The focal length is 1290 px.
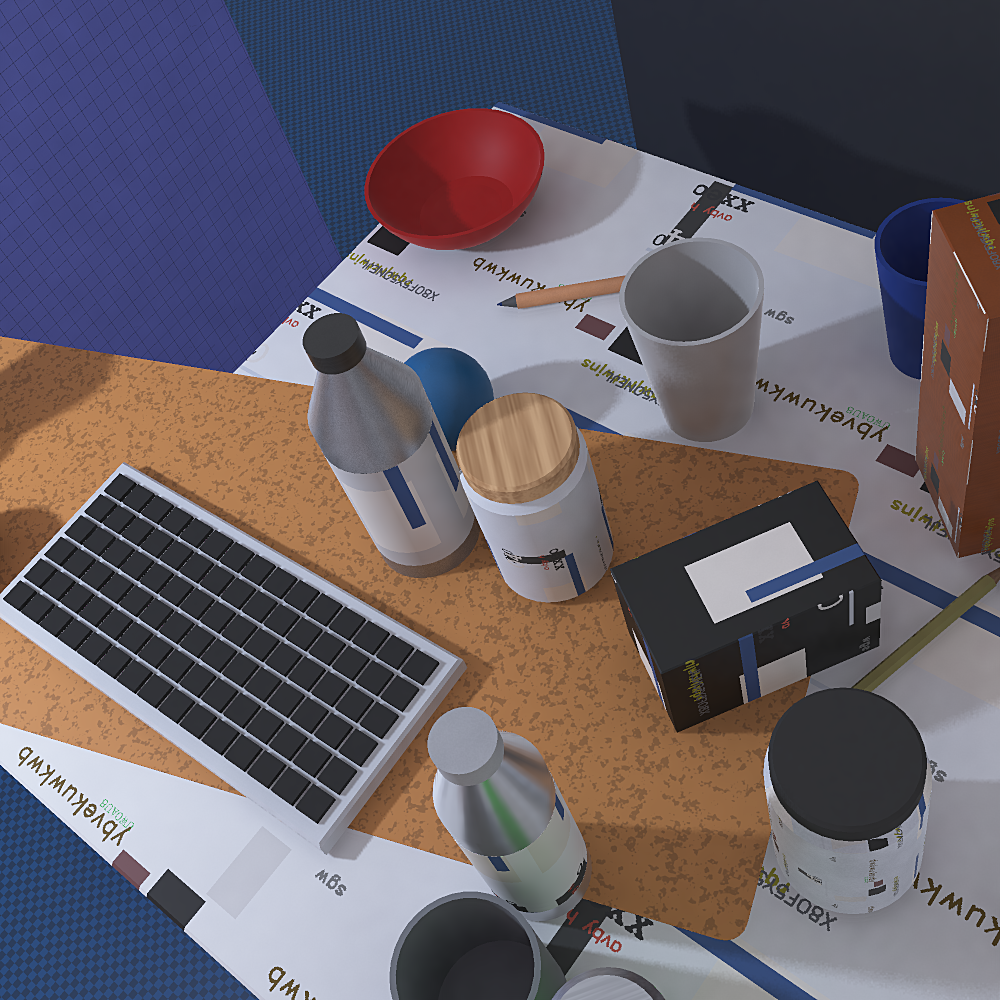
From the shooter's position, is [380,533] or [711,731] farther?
[380,533]

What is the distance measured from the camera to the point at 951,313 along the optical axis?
0.608m

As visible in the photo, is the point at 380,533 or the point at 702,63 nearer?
the point at 380,533

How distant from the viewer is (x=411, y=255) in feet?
3.120

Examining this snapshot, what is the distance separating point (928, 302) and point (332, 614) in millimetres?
376

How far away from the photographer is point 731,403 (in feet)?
2.515

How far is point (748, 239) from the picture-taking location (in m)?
0.885

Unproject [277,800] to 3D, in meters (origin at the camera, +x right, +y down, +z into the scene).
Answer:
(-0.123, 0.166, 0.712)

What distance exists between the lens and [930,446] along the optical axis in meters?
0.714

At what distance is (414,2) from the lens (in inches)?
90.10

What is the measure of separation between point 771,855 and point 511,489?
0.227 meters

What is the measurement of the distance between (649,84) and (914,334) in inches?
19.75

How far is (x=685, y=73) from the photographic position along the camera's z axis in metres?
1.116

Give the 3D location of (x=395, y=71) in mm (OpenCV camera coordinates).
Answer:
(-177, -727, 2190)

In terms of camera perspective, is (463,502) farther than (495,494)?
Yes

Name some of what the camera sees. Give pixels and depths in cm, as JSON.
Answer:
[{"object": "jar", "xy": [535, 496], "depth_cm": 66.9}, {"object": "cup", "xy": [695, 309], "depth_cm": 78.8}]

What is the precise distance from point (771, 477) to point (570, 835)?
0.879ft

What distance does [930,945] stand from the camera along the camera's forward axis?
610mm
